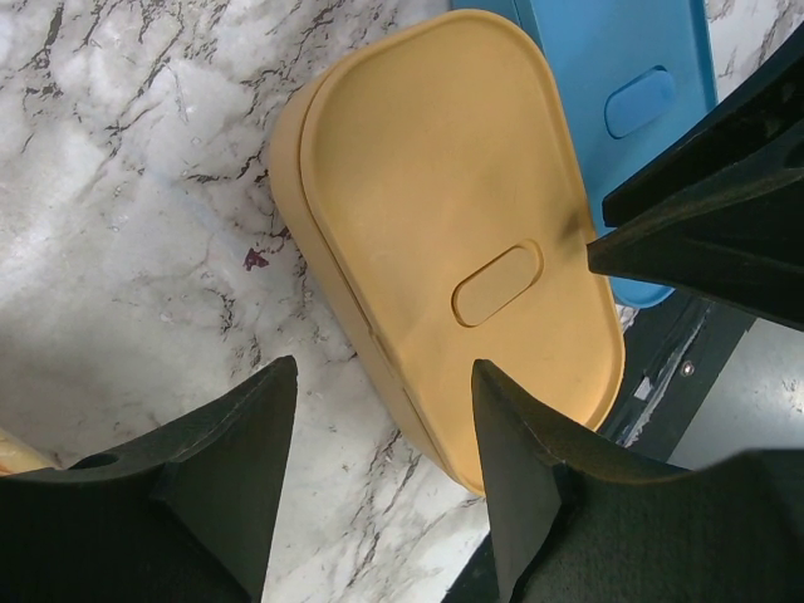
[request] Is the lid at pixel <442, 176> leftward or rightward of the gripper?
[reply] right
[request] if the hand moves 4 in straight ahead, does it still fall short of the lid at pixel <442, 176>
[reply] no
